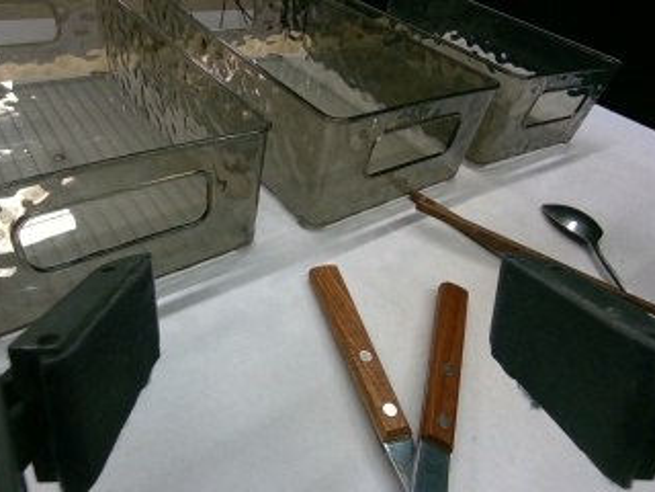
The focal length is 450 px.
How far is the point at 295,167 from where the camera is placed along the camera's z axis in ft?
0.870

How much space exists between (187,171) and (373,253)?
0.421ft

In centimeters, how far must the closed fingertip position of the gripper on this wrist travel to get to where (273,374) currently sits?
10.4

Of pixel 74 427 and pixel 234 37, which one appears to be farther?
pixel 234 37

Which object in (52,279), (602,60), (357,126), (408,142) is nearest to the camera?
(52,279)

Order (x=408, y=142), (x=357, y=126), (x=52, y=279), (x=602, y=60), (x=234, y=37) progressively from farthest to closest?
(x=234, y=37)
(x=602, y=60)
(x=408, y=142)
(x=357, y=126)
(x=52, y=279)

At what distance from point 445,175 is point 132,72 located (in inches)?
10.04

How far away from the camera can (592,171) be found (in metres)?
0.415

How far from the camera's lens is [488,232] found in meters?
0.299

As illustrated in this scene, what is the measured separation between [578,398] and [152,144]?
311 mm

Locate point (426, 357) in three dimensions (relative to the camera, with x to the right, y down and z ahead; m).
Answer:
(0.049, 0.055, 0.225)

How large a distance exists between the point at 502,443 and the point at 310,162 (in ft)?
0.549

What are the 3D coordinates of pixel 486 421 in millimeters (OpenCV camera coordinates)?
(71, 79, 206)

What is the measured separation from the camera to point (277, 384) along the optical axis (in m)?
0.197

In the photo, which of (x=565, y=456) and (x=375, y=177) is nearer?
(x=565, y=456)

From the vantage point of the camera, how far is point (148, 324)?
0.090m

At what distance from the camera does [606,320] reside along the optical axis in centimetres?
7.2

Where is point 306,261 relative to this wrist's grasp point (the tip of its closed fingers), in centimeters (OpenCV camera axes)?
(-1.3, 0.1, 14.5)

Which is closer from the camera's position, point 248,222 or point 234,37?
point 248,222

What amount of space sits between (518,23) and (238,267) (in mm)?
403

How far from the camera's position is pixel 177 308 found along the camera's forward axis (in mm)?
216

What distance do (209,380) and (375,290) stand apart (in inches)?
4.16

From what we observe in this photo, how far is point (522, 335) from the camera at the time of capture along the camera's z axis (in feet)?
0.295

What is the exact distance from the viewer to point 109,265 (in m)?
0.089

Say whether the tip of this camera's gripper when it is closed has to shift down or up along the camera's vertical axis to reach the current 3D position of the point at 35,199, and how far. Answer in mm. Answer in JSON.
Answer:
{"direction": "up", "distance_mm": 25}

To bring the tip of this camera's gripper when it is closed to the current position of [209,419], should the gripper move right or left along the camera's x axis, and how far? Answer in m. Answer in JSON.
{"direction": "left", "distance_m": 0.048}

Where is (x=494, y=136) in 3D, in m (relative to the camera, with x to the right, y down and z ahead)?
(0.131, -0.086, 0.362)
